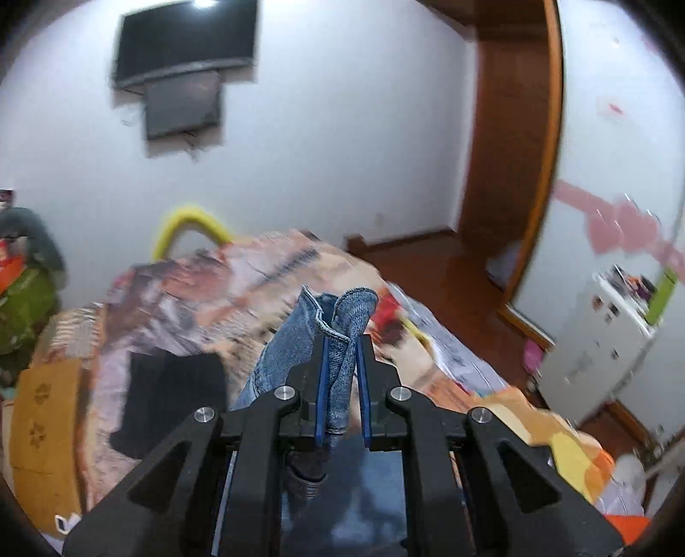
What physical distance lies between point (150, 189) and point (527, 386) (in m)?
2.09

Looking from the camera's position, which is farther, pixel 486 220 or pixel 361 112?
pixel 486 220

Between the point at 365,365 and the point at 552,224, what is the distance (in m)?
1.37

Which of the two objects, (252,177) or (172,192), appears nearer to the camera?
(172,192)

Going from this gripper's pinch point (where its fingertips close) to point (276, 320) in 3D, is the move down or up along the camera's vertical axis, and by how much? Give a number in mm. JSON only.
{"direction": "down", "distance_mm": 54}

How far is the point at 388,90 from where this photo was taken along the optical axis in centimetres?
138.8

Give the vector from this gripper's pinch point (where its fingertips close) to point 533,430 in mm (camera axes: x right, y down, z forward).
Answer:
(335, 236, 179)

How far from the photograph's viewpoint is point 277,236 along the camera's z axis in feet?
2.42

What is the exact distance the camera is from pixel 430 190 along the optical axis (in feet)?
6.64

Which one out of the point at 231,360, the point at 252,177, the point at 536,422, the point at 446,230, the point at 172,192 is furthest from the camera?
the point at 446,230

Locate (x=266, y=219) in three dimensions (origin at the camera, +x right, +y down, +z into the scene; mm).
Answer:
(-446, -332, 1463)

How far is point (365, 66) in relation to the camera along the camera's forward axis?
1225 mm

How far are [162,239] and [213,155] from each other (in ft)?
1.71

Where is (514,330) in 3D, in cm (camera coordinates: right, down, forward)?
(99.4, 31.2, 126.7)

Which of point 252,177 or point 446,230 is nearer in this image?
point 252,177

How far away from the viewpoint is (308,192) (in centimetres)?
151.6

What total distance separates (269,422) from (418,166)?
206.4 cm

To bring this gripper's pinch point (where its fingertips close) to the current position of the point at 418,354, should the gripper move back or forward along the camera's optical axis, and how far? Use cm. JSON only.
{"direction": "forward", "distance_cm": 38.2}

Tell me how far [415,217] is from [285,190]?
3.738 feet

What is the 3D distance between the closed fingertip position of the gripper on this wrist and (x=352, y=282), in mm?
503

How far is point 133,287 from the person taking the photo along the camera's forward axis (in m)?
0.54

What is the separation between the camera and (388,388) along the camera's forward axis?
80mm

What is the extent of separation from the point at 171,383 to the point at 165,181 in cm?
108.5

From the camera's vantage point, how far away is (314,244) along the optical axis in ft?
2.33

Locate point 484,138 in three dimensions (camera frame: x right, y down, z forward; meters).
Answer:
(1.155, -1.124, 1.694)

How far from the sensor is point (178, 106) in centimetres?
84.2

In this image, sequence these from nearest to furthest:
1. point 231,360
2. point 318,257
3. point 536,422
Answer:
point 536,422 < point 231,360 < point 318,257
